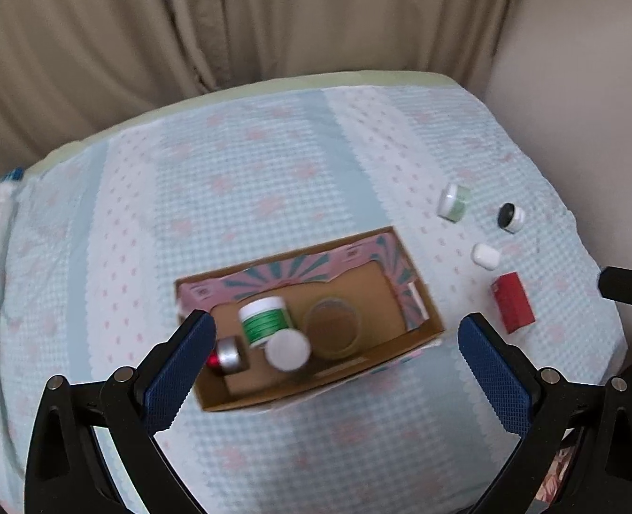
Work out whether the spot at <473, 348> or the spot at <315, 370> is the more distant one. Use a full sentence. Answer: Of the two, the spot at <473, 348> and the spot at <315, 370>, the farther is the spot at <315, 370>.
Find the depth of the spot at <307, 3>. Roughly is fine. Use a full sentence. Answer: The spot at <307, 3> is at a depth of 501 millimeters.
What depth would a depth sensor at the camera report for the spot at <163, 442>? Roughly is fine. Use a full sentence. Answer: The camera is separated from the spot at <163, 442> by 323 millimeters.
